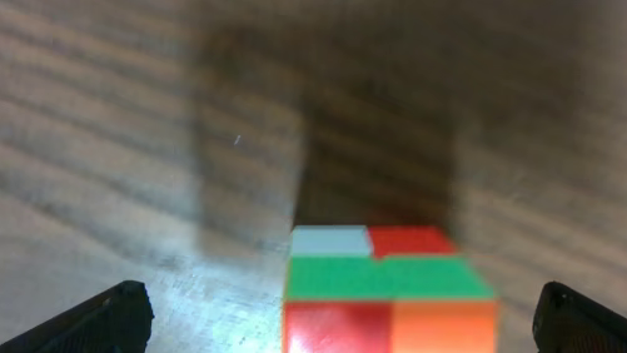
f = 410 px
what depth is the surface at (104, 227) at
0.139 m.
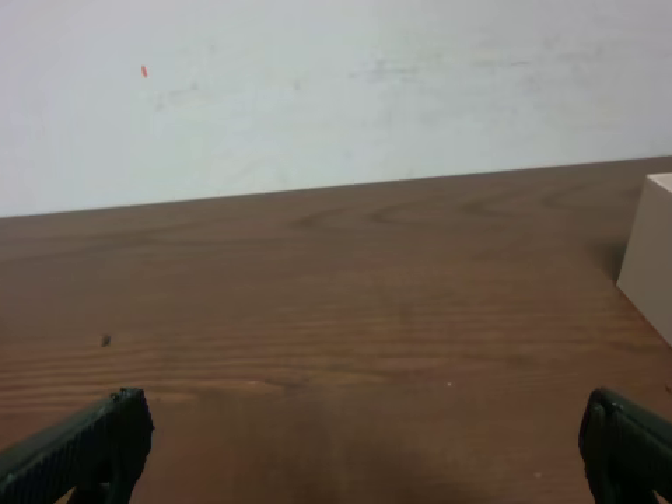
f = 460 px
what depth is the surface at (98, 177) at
0.601 m.
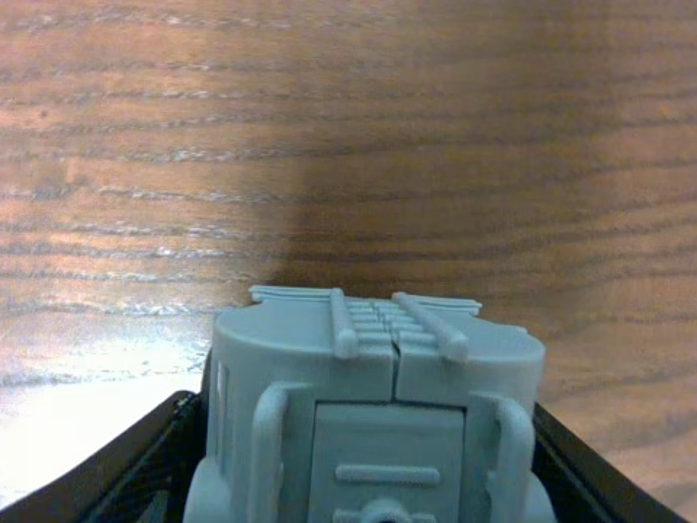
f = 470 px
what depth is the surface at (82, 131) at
0.115 m.
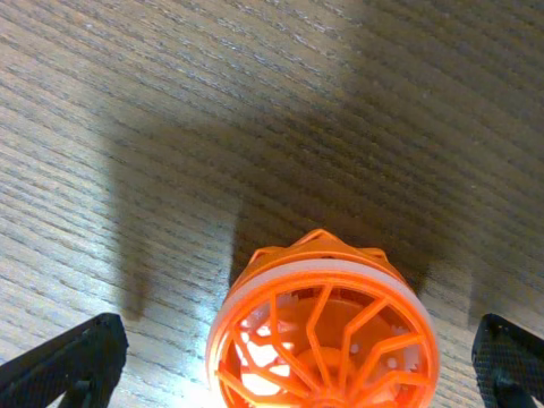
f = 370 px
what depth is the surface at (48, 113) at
0.092 m.
